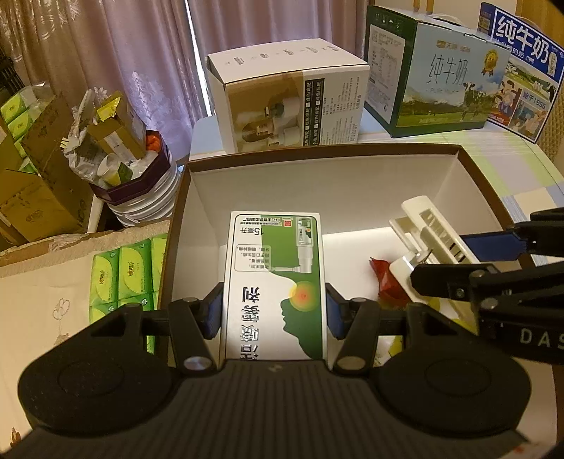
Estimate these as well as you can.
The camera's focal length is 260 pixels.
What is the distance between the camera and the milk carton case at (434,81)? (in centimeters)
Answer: That's 28.6 centimeters.
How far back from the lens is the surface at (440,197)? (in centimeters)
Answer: 22.5 centimeters from the camera.
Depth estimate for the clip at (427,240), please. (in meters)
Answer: I'd say 0.139 meters.
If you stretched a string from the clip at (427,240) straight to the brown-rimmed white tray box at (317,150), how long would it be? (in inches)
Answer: 3.8 inches or so.
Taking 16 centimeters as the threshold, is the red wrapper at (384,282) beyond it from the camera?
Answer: yes
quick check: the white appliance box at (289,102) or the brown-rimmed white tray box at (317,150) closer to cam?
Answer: The brown-rimmed white tray box, by the look of it.
